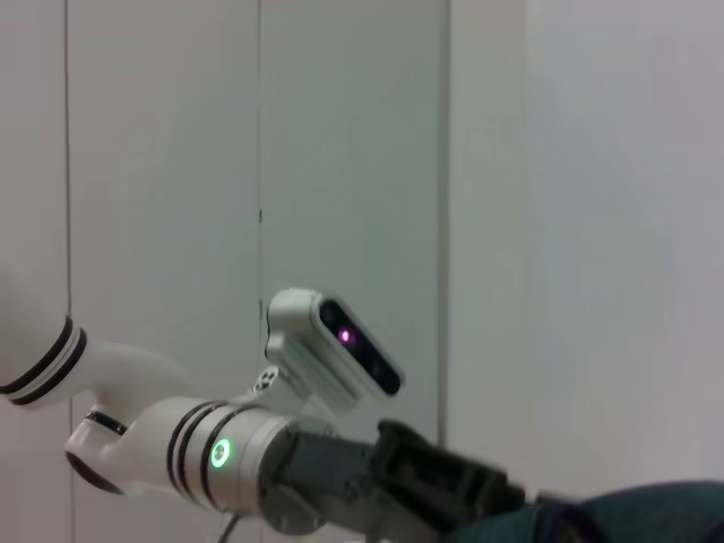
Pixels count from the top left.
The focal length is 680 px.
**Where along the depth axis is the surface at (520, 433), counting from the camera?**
Roughly 0.981 m

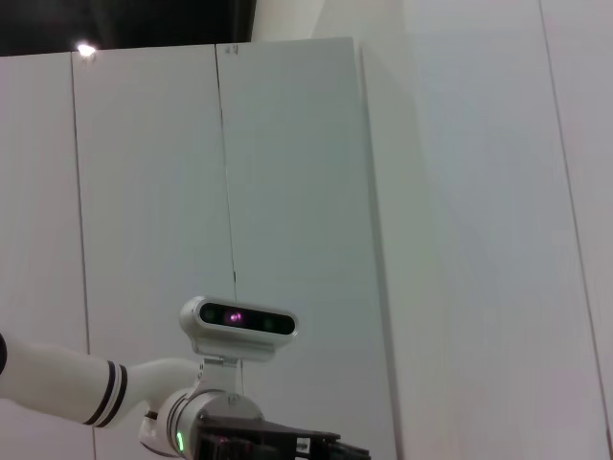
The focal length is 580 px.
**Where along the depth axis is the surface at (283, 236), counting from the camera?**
Roughly 1.386 m

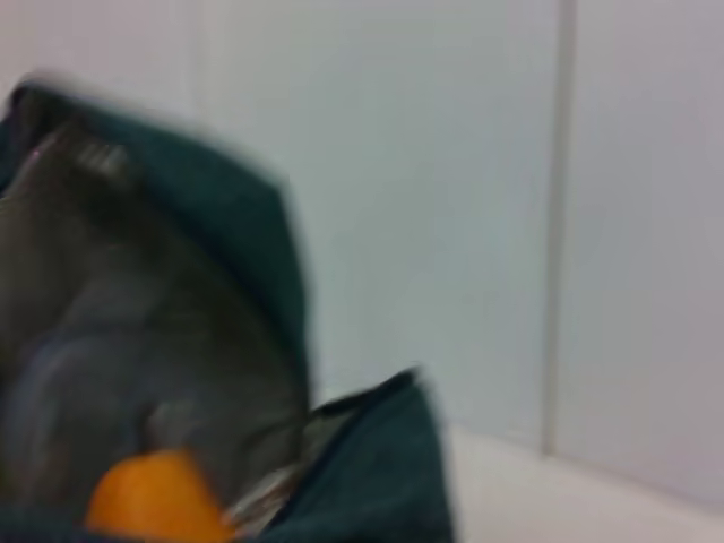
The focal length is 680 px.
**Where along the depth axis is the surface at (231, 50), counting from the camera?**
Roughly 0.596 m

